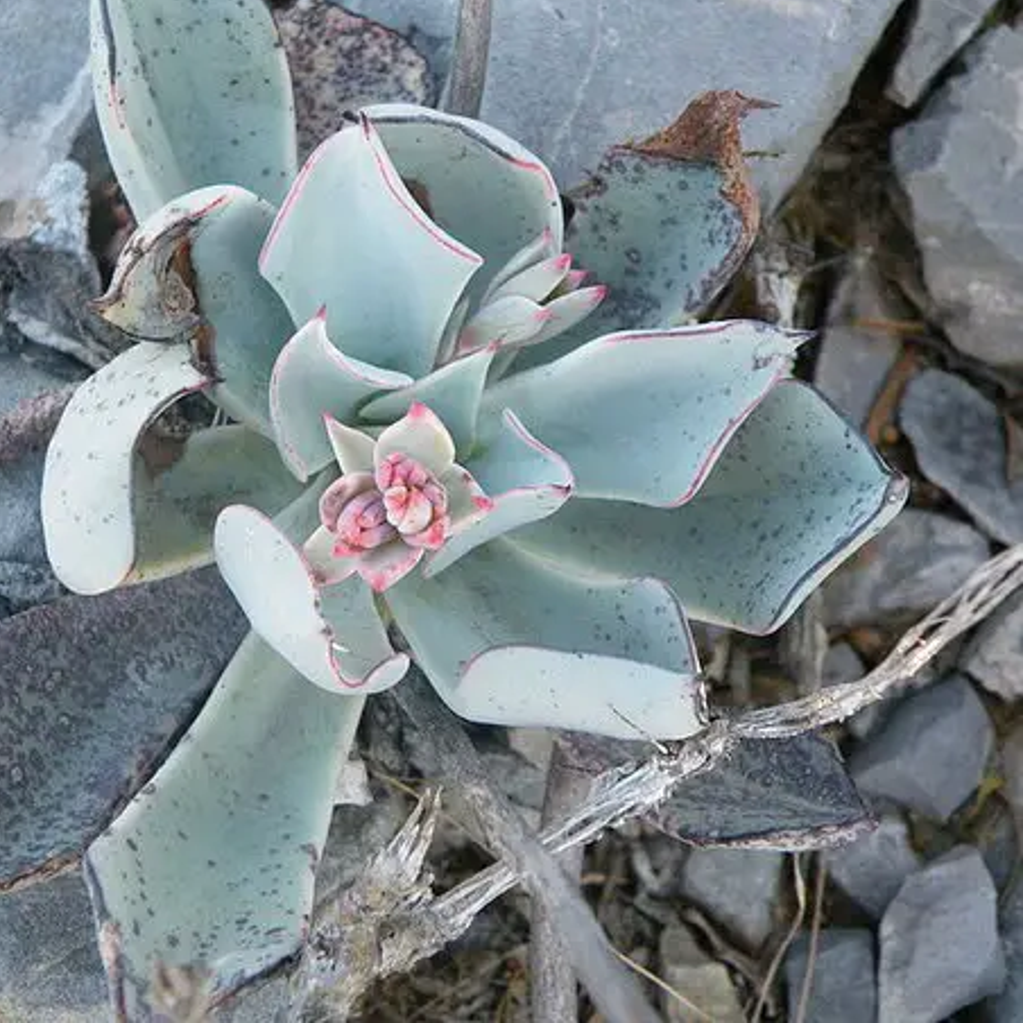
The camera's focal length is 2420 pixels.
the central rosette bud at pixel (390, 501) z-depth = 0.43 meters
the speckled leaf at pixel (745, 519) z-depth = 0.47 meters
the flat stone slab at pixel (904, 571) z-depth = 0.58 meters
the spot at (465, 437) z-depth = 0.45 meters
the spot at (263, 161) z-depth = 0.47 meters
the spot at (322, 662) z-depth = 0.41 meters
